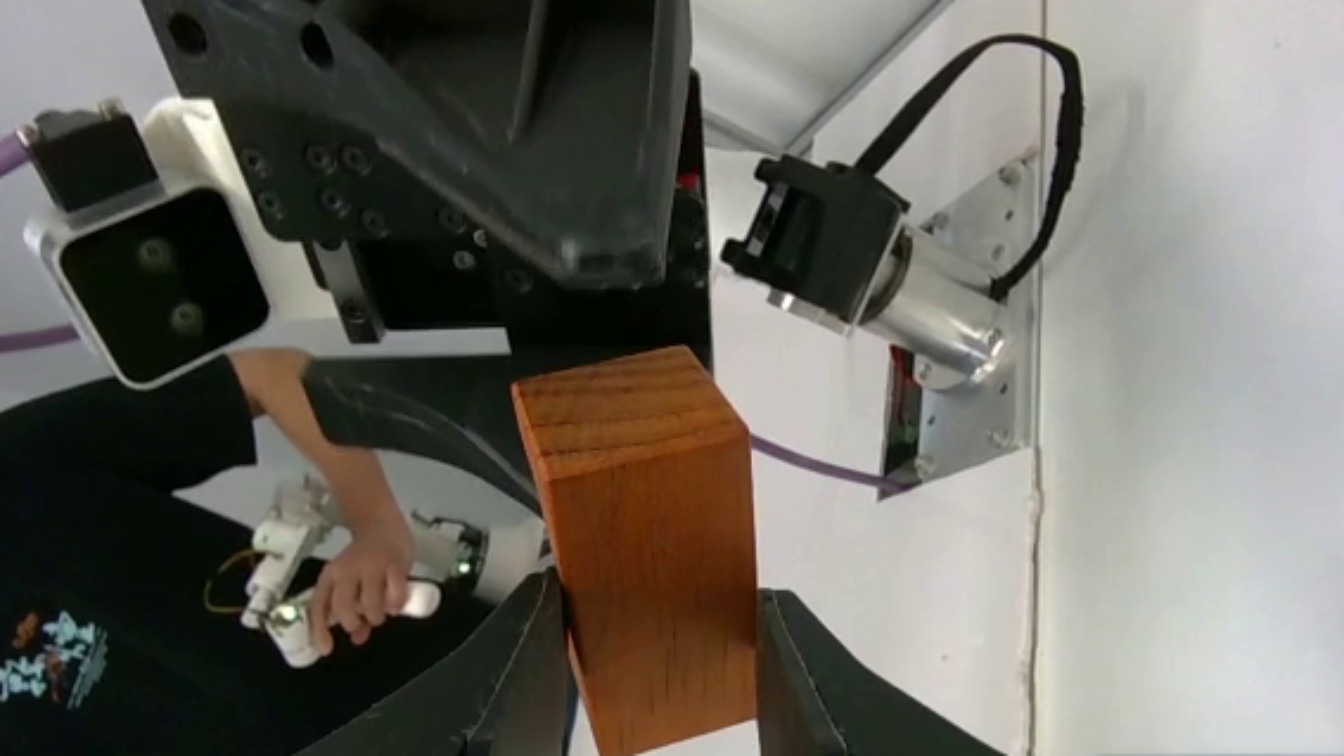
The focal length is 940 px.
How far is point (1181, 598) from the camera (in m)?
0.40
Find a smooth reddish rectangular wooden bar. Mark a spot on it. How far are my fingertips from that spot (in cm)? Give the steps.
Where the fingertips would meet: at (656, 607), depth ≈ 14.9 cm
Smooth reddish rectangular wooden bar: at (638, 446), depth ≈ 13.0 cm
Forward = object depth - fingertip depth = 13.0 - 14.9 = -1.9 cm
Right of the fingertips ≈ -0.2 cm
Down from the fingertips ≈ -2.5 cm
Distance = √(forward² + right² + down²) = √((-1.9)² + (-0.2)² + (-2.5)²) = 3.1 cm
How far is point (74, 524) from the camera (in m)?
0.91
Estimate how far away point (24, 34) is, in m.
0.91
